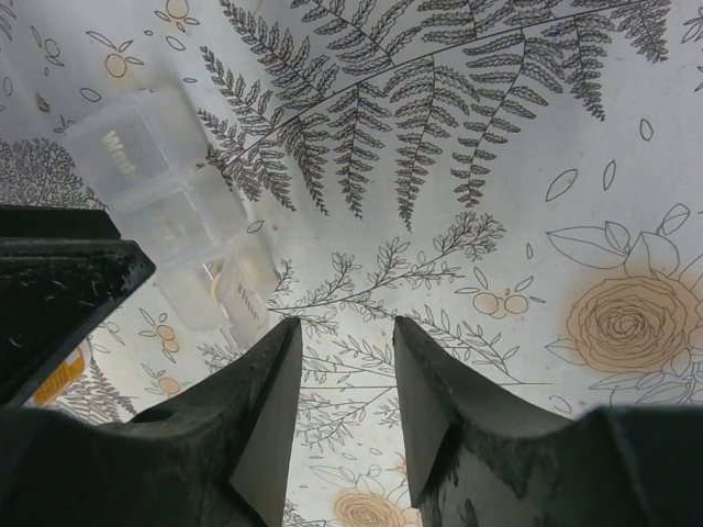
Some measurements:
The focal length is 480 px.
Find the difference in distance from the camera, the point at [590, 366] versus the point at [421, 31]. approximately 3.8 cm
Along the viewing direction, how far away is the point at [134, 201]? approximately 17.6 cm
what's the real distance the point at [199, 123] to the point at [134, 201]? approximately 3.8 cm
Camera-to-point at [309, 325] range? approximately 20.2 cm
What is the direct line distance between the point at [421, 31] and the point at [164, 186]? approximately 9.9 cm
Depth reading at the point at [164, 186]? approximately 16.7 cm
